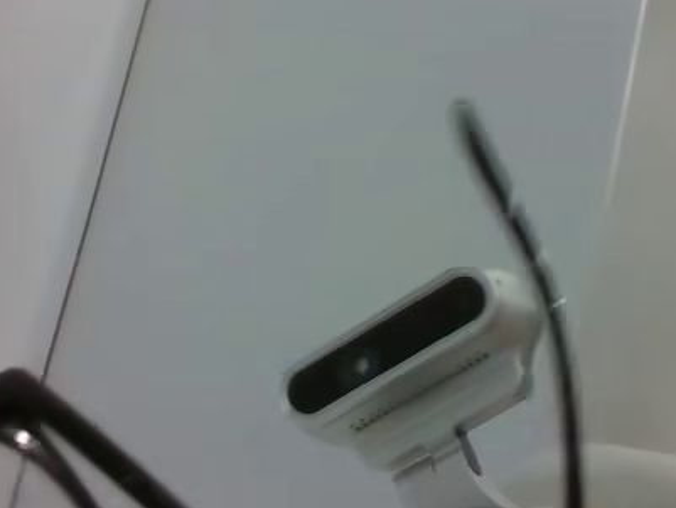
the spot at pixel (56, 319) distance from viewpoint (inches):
31.9
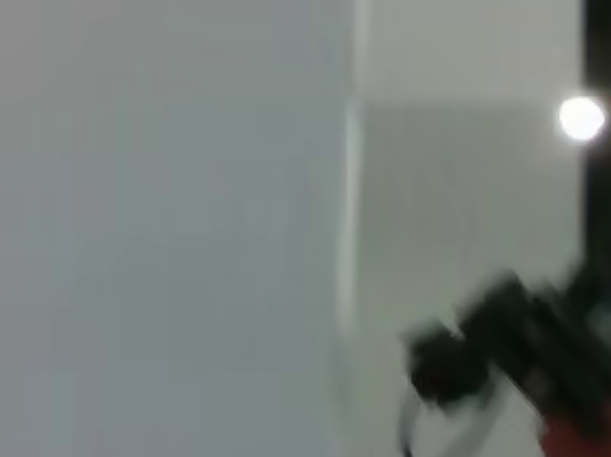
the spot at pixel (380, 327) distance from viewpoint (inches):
82.2
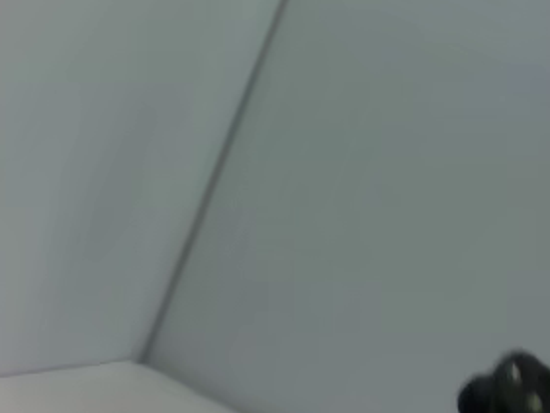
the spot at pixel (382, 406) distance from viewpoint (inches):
36.1
